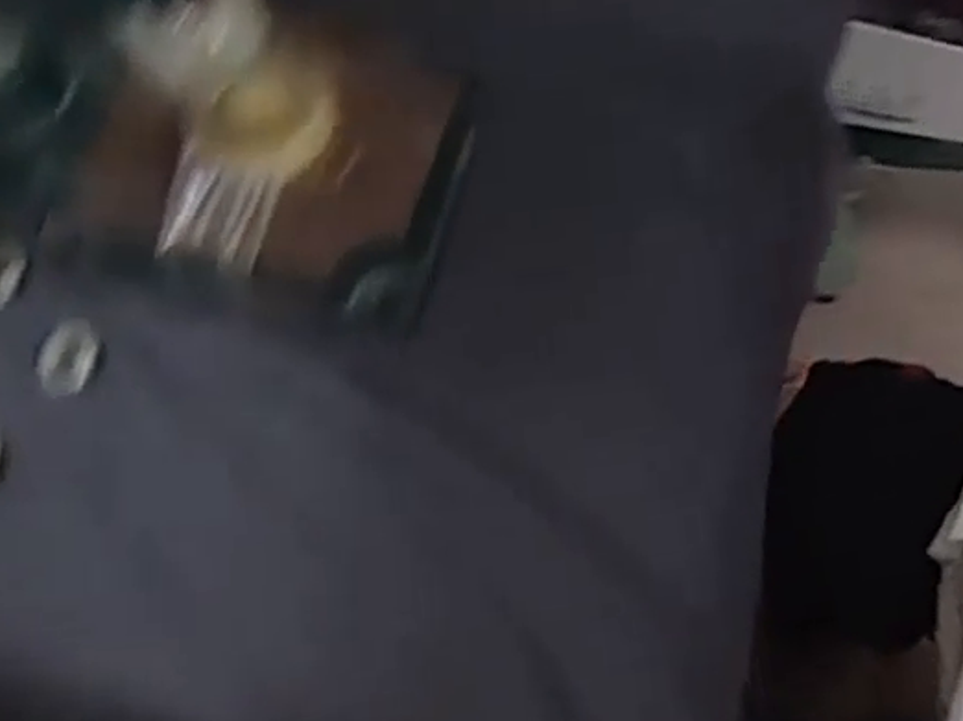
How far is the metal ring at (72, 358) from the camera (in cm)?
38.6
